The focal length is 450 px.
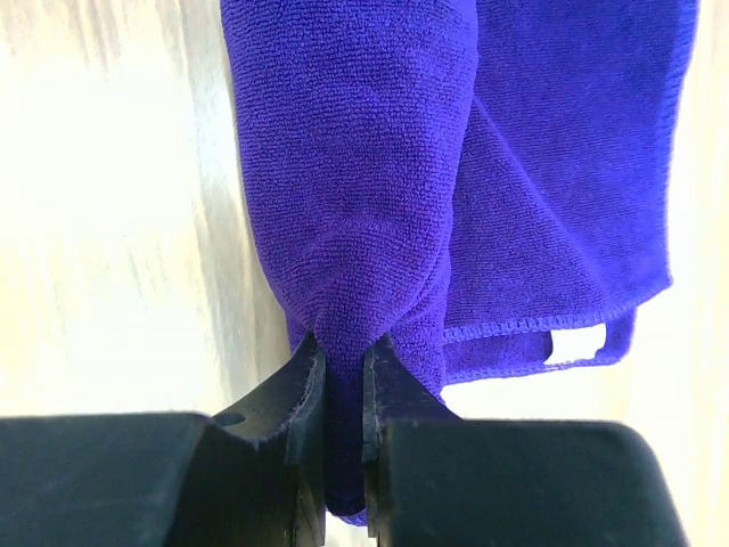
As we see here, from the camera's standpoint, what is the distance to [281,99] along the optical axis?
0.13m

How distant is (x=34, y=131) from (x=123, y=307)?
6.4cm

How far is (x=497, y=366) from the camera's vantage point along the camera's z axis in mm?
179

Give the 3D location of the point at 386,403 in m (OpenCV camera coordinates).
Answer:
(0.004, 0.023, 0.082)

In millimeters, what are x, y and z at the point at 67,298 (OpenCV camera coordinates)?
(-104, 7, 154)

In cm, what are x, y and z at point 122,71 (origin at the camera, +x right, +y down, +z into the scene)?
(-8.1, -6.8, 14.8)

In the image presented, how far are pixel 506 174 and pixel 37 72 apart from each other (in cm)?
16.1

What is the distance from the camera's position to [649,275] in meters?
0.18

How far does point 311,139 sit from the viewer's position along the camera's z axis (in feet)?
0.43

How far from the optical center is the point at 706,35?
18.9 cm

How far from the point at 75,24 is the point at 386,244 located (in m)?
0.12

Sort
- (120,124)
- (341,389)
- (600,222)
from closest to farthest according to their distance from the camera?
(341,389)
(120,124)
(600,222)

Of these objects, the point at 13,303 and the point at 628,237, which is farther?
the point at 628,237

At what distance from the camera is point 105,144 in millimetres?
150

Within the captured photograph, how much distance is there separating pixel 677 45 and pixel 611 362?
126 mm

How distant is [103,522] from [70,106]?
159 mm

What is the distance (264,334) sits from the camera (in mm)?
170

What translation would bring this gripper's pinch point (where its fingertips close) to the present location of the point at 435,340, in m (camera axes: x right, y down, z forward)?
(0.028, 0.002, 0.001)

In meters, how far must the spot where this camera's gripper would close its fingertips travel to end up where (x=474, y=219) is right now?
0.06

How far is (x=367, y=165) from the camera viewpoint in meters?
0.13

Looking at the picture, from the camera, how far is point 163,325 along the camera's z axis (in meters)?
0.16

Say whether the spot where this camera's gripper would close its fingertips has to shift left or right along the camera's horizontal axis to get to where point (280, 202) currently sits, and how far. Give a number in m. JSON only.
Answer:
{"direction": "left", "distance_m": 0.021}

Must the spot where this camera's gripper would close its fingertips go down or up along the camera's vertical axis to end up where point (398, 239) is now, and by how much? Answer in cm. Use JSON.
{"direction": "up", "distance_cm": 3.0}

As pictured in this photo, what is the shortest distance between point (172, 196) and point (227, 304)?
1.68 inches

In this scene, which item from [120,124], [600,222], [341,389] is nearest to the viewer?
[341,389]

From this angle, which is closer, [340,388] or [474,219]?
[340,388]

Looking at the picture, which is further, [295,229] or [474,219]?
[474,219]
